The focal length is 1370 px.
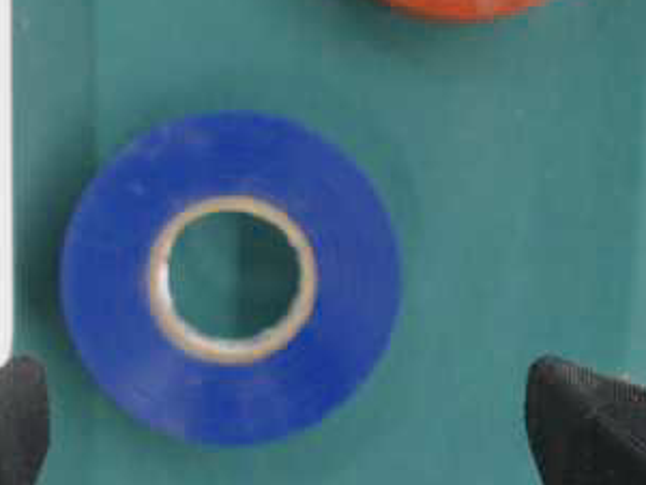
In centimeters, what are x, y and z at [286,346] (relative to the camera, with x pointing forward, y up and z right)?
(30.1, -2.3, -0.8)

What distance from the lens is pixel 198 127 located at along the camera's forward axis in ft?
0.97

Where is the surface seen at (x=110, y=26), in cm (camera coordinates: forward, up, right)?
(31.5, 4.9, -4.9)

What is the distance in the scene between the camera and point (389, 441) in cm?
32.3

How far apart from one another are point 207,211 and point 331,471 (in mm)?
71

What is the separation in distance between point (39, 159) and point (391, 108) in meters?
0.08

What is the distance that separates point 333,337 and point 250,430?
0.03 metres

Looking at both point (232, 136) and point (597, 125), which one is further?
point (597, 125)

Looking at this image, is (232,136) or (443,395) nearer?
(232,136)

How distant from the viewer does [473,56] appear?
32.1 cm

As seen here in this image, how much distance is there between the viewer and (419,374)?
0.32m

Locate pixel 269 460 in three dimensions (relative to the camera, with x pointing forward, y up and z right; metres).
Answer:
(0.321, -0.052, -0.013)

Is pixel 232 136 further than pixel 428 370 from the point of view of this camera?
No

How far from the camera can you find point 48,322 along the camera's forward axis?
0.32 metres

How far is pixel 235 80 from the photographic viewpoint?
0.32 m

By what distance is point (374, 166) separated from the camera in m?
0.32

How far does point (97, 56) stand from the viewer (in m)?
0.32

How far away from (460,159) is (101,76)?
85 mm

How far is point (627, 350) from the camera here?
32.6 centimetres

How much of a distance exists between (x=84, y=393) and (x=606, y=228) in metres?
0.13
